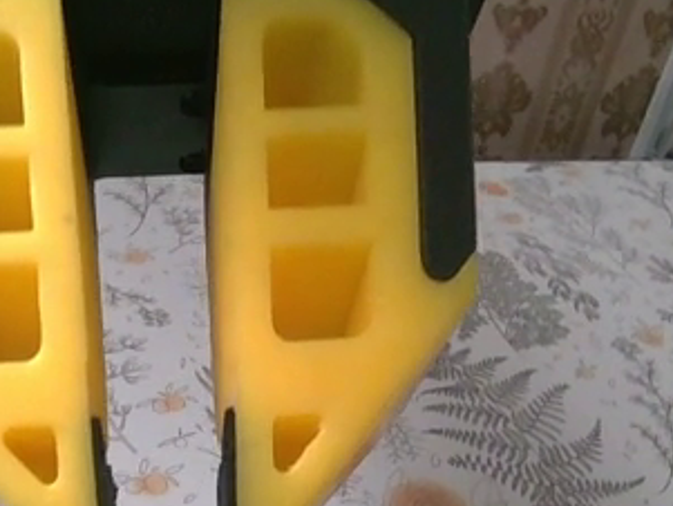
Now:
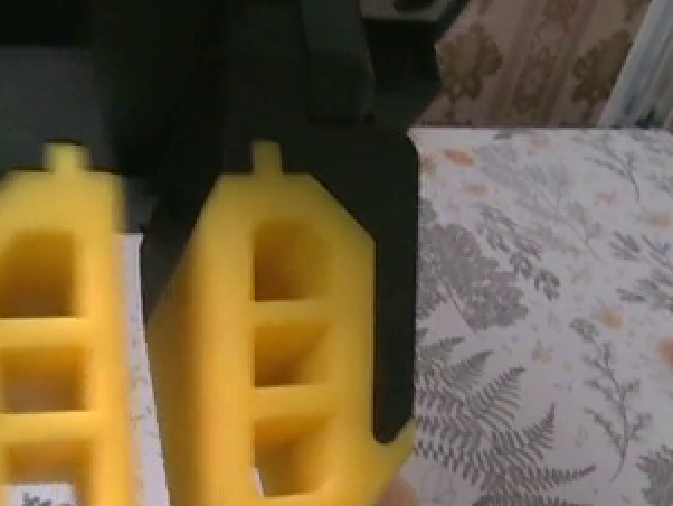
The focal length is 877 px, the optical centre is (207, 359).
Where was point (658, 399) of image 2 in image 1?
out of view
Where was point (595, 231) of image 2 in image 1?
[632, 256]
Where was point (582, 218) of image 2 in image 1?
[618, 244]
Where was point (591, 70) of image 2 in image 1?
[619, 105]
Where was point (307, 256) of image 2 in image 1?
moved
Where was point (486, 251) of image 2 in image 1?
[524, 276]
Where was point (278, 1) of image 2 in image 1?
moved
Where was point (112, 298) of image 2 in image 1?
moved
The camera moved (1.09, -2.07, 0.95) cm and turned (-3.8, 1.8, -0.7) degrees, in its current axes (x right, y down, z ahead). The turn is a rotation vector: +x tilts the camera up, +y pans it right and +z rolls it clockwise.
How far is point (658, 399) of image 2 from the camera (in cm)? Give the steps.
In image 1: out of view, so can't triangulate
Depth ≈ 48.3 cm
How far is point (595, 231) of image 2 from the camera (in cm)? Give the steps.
In image 1: (632, 256)
Lens distortion: small
Corrected for the turn = (632, 256) rotated by (3.8, -1.8, 0.7) degrees = (604, 203)
Disparity in y = 203 − 231 = -28 px
Pixels from centre = 203 − 359 = -156 px
Depth = (focal length × move down − pixels from centre × move ahead) ÷ disparity = (877 × (-2.07) − (-156) × 0.95) ÷ (-28) = (-1815.39 − (-148.2)) ÷ (-28) = -1667.19 ÷ (-28) = 59.5 cm
